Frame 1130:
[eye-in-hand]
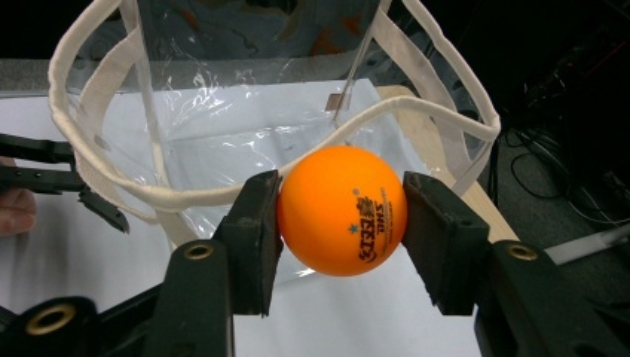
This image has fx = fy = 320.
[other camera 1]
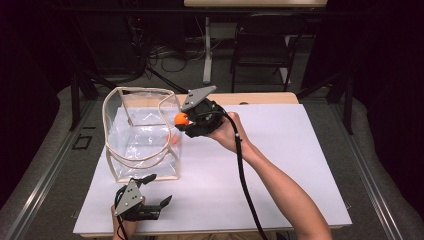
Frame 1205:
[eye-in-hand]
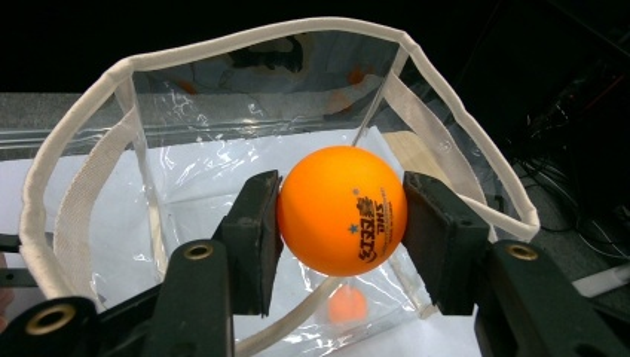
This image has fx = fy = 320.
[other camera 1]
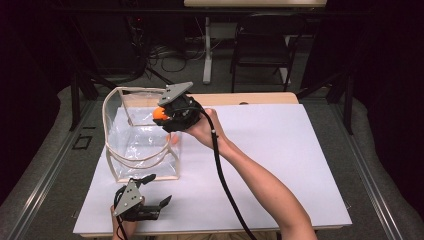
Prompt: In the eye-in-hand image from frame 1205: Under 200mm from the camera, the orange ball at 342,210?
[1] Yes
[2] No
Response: 1

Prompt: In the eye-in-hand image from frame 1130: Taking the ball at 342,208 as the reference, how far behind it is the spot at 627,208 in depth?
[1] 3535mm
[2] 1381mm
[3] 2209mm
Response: 2

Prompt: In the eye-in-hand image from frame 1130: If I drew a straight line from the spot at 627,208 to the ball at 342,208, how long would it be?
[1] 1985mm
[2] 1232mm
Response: 1

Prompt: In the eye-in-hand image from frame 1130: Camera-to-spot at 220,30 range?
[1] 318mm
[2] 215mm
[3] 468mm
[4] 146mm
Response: 1

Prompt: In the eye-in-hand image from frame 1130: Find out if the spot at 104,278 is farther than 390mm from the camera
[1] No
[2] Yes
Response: 1

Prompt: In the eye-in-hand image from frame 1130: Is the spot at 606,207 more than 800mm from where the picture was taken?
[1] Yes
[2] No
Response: 1

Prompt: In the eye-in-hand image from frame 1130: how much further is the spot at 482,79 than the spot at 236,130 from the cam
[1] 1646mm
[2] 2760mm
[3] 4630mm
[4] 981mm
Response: 4

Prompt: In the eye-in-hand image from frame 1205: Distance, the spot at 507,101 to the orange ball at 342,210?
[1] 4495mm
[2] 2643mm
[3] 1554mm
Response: 3

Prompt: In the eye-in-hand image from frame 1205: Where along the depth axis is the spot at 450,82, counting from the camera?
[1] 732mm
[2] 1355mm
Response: 2

